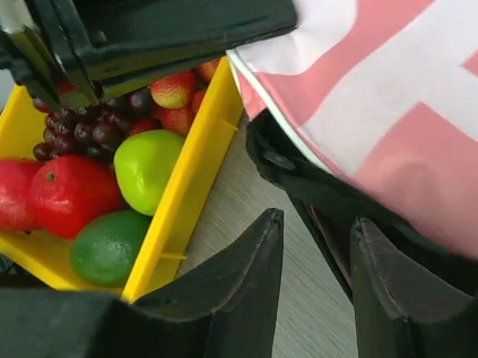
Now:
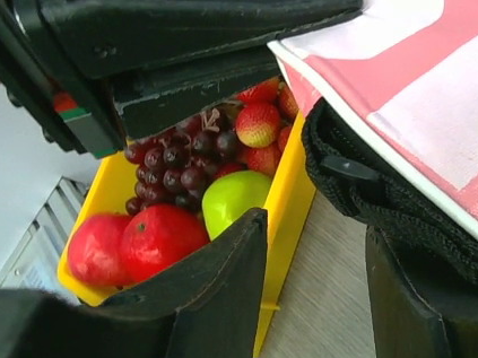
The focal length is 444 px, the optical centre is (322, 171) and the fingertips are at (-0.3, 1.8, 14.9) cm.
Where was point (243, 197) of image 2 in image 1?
[156, 156]
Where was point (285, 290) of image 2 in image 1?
[192, 242]
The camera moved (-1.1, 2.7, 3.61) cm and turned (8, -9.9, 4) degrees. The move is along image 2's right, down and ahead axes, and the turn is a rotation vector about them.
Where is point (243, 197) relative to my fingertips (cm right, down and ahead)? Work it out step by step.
Same point in image 1: (156, 156)
Lens distortion: small
Without the rotation = (156, 156) rotated by (-8, 9.9, -4) degrees = (240, 226)
Shift in y = 226 − 197 = 29 px
Pixels from centre = 226 − 171 = 55 px
Depth = (focal length × move down − pixels from centre × move ahead) ÷ shift = (444 × 2.7 − 55 × 3.61) ÷ 29 = (1198.8 − 198.55) ÷ 29 = 1000.25 ÷ 29 = 34.5 cm
Right of the camera = (x − centre x) × depth ÷ focal length = (243 − 322) × 34.5 ÷ 444 = -6.1 cm
Down from the camera = (y − centre y) × depth ÷ focal length = (197 − 171) × 34.5 ÷ 444 = 2.0 cm
Offset = (right, down, depth) − fingertips = (-6.1, 2.0, 34.5) − (-0.3, 1.8, 14.9) = (-5.8, 0.2, 19.6) cm
Between the fingers? no
